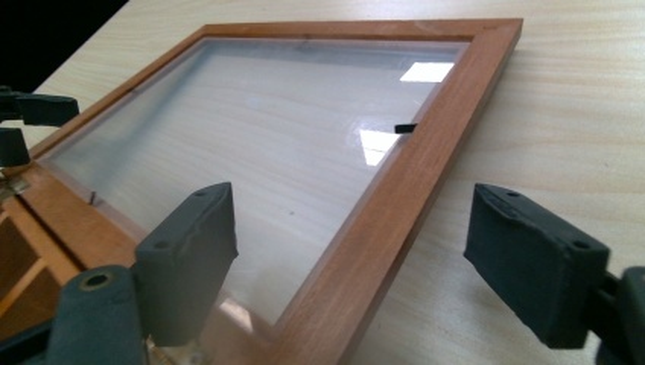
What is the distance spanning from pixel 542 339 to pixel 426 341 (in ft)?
0.17

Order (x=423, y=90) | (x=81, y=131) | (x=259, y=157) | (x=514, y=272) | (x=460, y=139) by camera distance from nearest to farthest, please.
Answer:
(x=514, y=272) → (x=460, y=139) → (x=423, y=90) → (x=259, y=157) → (x=81, y=131)

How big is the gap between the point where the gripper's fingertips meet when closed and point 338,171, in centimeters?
6.0

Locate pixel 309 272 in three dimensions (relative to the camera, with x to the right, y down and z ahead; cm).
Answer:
(-0.5, 3.7, 13.3)

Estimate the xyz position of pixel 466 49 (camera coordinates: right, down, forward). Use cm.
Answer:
(7.2, -6.6, 16.4)

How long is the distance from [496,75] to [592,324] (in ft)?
0.36

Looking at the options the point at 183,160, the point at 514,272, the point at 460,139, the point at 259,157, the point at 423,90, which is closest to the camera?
the point at 514,272

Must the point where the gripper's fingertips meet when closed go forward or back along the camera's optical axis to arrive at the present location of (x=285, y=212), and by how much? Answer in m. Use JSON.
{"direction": "forward", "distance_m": 0.058}

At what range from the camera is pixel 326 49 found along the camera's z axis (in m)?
0.23

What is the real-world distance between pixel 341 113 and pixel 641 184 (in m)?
0.13

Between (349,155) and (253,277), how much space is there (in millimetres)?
77

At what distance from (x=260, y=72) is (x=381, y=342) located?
20.2 centimetres

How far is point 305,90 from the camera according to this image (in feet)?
0.71

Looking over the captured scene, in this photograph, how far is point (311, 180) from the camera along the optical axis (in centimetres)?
17.5

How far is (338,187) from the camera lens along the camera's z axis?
0.17 meters

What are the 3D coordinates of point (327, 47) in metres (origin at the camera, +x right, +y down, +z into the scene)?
(0.004, -0.094, 0.230)

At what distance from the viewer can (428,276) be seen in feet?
0.42

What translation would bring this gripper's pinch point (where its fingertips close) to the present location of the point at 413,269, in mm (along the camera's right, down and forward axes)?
(27, 28, 18)

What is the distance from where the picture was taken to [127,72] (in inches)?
13.97

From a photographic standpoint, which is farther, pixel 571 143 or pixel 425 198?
pixel 571 143

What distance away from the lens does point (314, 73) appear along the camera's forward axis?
0.726ft

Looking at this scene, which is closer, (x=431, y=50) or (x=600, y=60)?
(x=600, y=60)

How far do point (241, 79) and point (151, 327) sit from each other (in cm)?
21.6

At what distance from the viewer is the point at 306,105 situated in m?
0.21

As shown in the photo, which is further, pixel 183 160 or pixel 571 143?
pixel 183 160

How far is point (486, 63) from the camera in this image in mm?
147

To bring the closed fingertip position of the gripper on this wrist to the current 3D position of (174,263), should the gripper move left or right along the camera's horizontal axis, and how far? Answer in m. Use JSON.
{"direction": "left", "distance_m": 0.038}
